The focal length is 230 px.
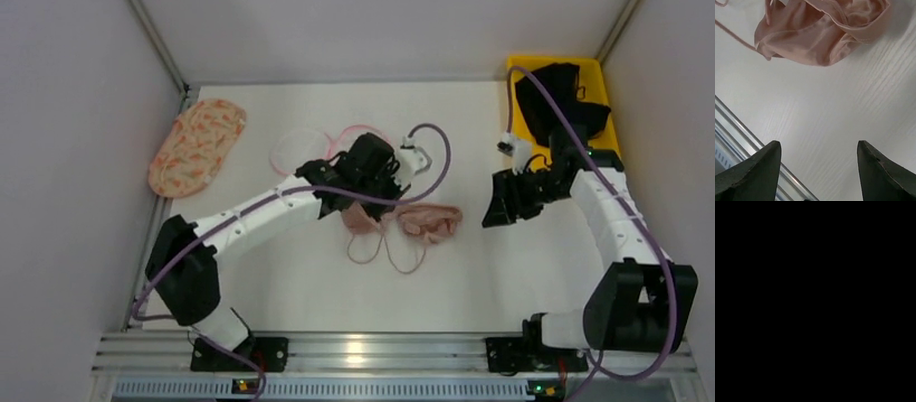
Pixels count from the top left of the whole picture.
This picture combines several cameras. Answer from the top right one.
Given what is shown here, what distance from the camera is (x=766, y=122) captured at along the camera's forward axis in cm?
36.4

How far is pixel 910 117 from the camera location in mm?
234

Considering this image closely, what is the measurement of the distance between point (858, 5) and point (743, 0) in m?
0.189

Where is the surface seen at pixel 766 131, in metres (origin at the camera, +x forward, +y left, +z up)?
(0.371, 0.079, -0.050)

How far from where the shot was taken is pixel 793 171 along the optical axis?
35.8 cm

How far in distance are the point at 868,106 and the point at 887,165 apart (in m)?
0.163

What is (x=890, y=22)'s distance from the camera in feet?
0.732

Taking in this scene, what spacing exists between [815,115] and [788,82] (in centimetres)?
5.9

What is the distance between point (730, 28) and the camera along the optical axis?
0.356 meters

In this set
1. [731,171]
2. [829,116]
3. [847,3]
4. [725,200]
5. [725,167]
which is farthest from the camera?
[725,167]

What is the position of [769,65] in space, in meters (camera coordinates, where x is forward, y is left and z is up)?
(0.329, 0.065, 0.048)

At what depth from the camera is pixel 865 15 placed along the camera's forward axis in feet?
0.662

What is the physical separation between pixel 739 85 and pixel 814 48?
205 millimetres

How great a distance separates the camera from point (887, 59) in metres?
0.233

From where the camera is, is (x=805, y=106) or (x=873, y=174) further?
(x=805, y=106)

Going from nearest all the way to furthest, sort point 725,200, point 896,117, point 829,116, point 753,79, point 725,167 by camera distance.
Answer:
1. point 725,200
2. point 896,117
3. point 829,116
4. point 753,79
5. point 725,167

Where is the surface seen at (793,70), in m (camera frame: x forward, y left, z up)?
(0.307, 0.029, 0.039)

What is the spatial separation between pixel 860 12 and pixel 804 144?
0.195m

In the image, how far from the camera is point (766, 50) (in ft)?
0.763

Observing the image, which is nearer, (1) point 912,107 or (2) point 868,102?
(1) point 912,107

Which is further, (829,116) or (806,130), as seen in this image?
(806,130)

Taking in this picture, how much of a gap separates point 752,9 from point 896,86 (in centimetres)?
21.8

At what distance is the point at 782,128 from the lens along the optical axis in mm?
347
